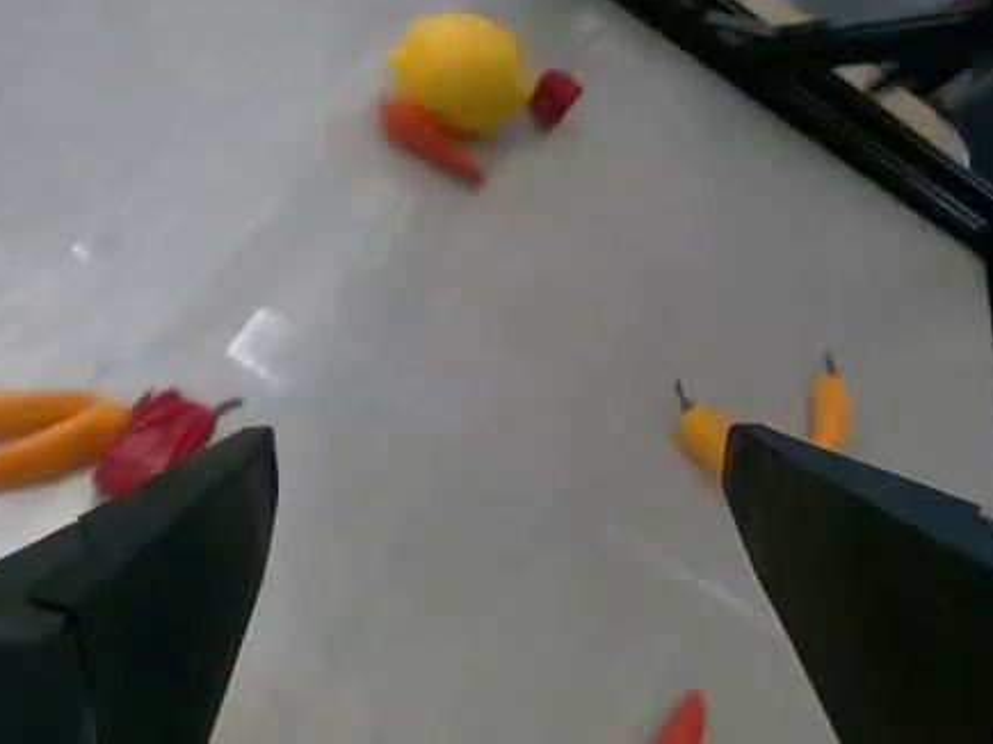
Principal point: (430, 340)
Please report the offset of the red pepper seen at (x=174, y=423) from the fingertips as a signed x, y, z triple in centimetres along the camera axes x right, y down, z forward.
(-8.5, 0.5, 10.6)
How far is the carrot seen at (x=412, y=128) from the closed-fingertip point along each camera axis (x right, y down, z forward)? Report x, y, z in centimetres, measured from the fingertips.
(-1.9, -11.5, 22.6)
